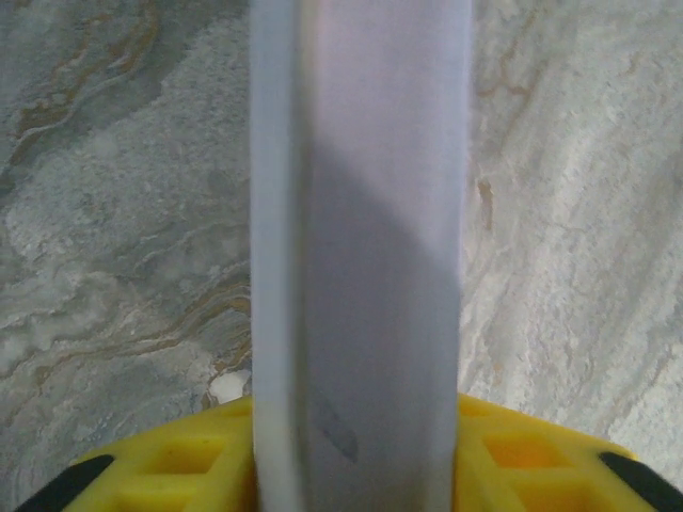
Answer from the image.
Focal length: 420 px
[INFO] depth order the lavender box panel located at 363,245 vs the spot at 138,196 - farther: spot at 138,196
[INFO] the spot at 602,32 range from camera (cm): 19
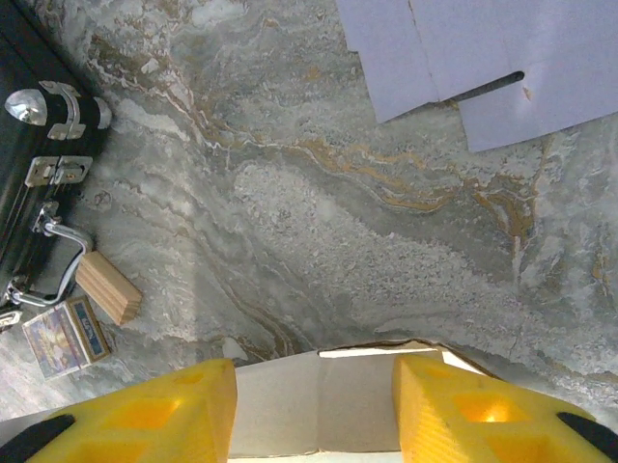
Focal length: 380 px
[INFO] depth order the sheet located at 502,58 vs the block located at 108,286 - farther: block
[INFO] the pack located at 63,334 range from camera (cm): 33
